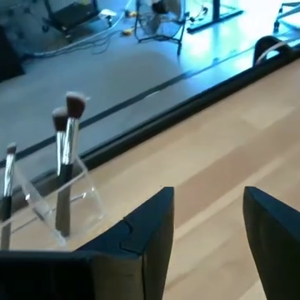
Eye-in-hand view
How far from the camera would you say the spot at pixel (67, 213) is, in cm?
Roughly 30.0 cm.
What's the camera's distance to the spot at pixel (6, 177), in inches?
Looks like 11.4 in.
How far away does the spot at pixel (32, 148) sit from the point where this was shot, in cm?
180.0 cm.
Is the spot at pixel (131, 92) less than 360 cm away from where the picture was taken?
Yes.
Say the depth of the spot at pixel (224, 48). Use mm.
It's about 2433 mm away.
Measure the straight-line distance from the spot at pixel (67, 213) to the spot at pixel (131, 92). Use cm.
Approximately 188.0 cm.
